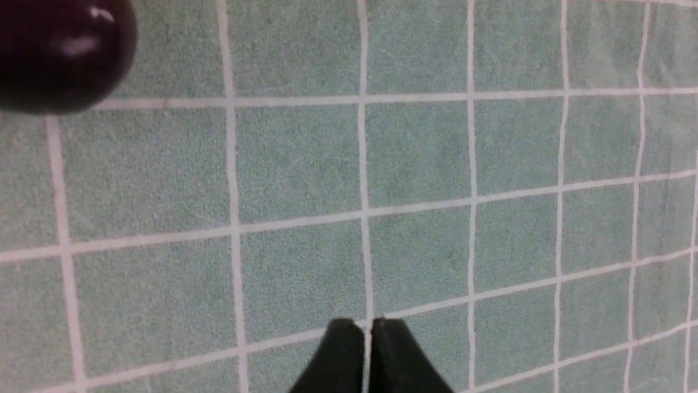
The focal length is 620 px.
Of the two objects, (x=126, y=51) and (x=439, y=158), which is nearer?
(x=126, y=51)

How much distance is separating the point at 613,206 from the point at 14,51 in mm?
241

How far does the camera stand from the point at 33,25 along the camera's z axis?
12.9cm

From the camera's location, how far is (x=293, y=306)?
8.11 inches

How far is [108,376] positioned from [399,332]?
0.361ft

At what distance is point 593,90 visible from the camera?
10.35 inches

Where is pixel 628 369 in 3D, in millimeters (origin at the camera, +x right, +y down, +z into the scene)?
(134, 83, 296)

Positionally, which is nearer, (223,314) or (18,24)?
(18,24)

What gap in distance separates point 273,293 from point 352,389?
0.383 feet

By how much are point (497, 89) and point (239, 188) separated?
10.8 cm

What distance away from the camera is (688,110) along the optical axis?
0.297 m

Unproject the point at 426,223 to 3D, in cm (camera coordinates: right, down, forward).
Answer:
(2.9, 1.0, 22.9)

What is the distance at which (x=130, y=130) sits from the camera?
175 millimetres

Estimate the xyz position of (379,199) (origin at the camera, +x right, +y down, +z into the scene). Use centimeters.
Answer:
(1.1, 0.1, 21.7)

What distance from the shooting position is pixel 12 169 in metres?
0.163

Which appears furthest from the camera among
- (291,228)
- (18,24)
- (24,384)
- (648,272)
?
(648,272)

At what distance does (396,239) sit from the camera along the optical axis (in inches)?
8.77

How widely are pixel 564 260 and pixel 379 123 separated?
0.111 m

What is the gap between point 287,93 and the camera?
196 millimetres

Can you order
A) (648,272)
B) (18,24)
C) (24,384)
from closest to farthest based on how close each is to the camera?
1. (18,24)
2. (24,384)
3. (648,272)

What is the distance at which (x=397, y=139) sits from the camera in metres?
0.218

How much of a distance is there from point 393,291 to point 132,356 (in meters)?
0.091
